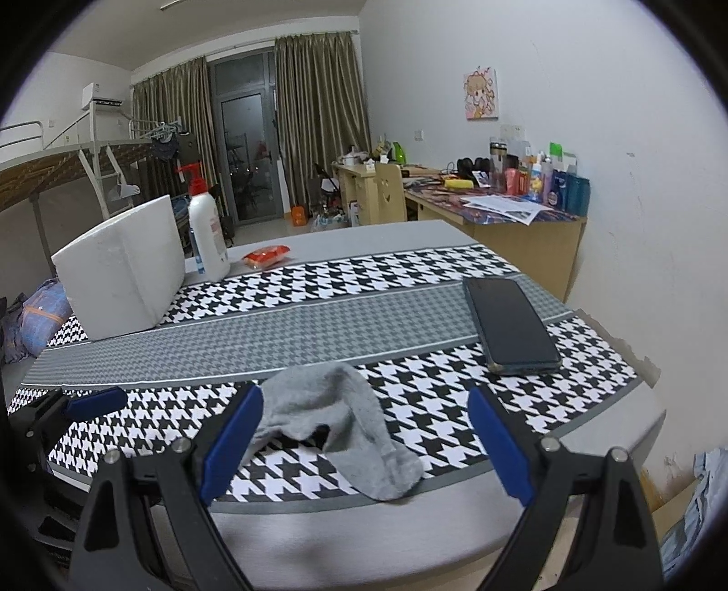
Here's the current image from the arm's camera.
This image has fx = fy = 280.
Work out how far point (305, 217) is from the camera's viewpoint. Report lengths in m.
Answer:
Somewhere near 3.449 meters.
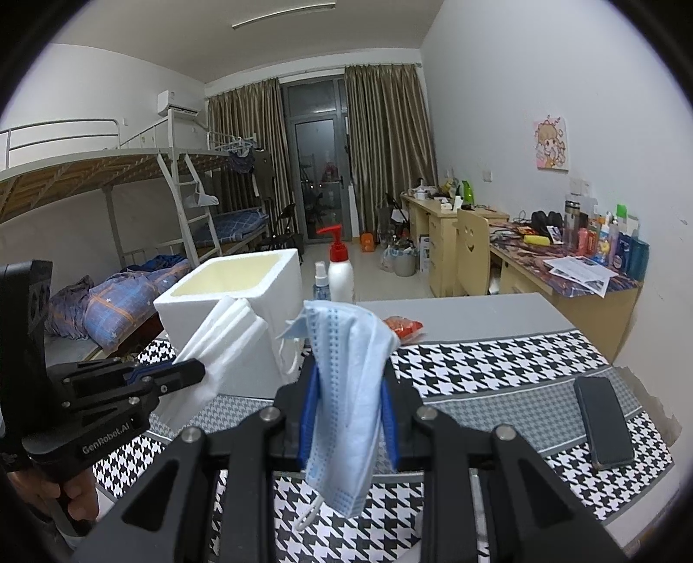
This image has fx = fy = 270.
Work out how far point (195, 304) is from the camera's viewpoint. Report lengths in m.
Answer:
Somewhere near 0.280 meters.
